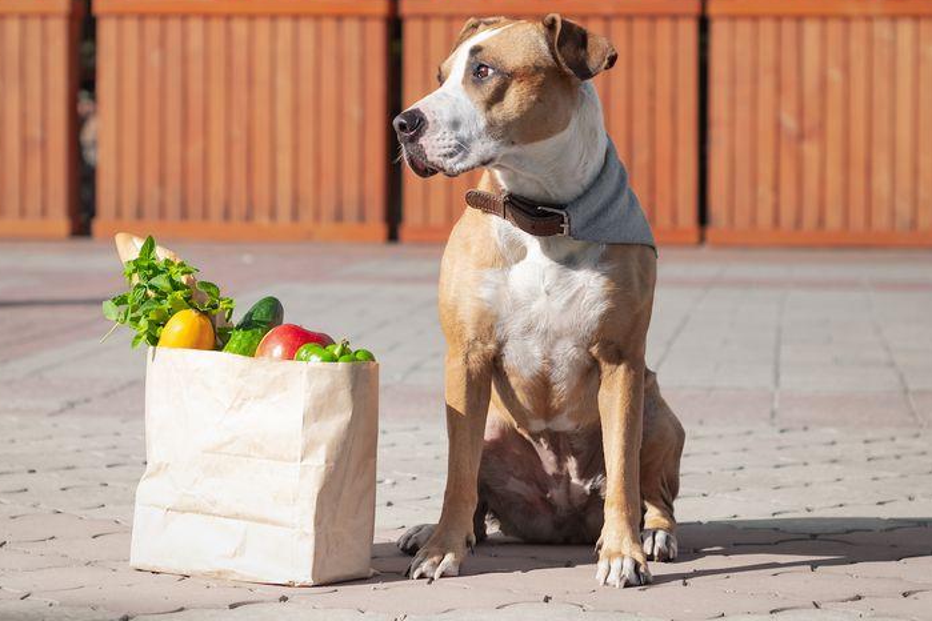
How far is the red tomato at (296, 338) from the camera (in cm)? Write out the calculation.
Edges: (259, 343), (333, 342)
True size ≈ 15.4 cm
Size in pixels = √((333 - 259)² + (343 - 342)²) = 74 px
Focal length ≈ 1790 px
Distance from the camera = focal length · true size / size in pixels = 1790 · 15.4 / 74 = 372.5 cm
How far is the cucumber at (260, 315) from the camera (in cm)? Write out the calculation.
Edges: (236, 327), (283, 304)
True size ≈ 11.4 cm
Size in pixels = √((283 - 236)² + (327 - 304)²) = 52 px
Distance from the camera = focal length · true size / size in pixels = 1790 · 11.4 / 52 = 392.4 cm
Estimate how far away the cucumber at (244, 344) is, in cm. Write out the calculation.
Edges: (221, 349), (265, 329)
True size ≈ 10.3 cm
Size in pixels = √((265 - 221)² + (349 - 329)²) = 48 px
Distance from the camera = focal length · true size / size in pixels = 1790 · 10.3 / 48 = 384.1 cm
